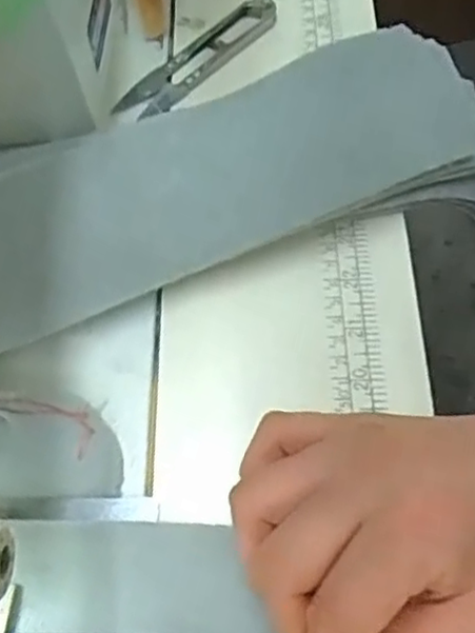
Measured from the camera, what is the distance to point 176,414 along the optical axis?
12.33 inches

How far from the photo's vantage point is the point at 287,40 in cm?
41.6

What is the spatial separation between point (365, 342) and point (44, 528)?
158 millimetres

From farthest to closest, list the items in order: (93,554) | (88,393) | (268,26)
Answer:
(268,26)
(88,393)
(93,554)

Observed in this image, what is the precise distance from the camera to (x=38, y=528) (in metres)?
0.286

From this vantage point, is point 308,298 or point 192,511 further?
point 308,298

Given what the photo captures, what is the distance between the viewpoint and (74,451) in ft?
1.000

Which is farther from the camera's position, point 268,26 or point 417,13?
point 417,13

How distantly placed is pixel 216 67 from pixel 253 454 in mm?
236

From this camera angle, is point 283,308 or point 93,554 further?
point 283,308

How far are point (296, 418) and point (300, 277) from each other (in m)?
0.086

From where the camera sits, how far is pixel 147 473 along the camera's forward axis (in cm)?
30.3

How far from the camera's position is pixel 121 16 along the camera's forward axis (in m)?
0.431

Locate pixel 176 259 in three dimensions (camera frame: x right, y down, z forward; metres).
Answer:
(-0.029, -0.027, 0.335)

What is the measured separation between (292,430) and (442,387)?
823 millimetres

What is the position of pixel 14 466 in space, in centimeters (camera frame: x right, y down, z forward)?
(-9.4, 6.3, 30.4)

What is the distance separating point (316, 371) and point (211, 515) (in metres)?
0.078

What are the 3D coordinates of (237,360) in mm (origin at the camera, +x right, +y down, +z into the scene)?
(0, 20, 322)

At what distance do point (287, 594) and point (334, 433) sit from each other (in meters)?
0.060

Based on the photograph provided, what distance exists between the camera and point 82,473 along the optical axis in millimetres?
301

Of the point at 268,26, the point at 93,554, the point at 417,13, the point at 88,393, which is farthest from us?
the point at 417,13

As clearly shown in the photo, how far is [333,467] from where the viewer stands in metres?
0.248

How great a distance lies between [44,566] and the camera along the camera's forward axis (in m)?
0.282
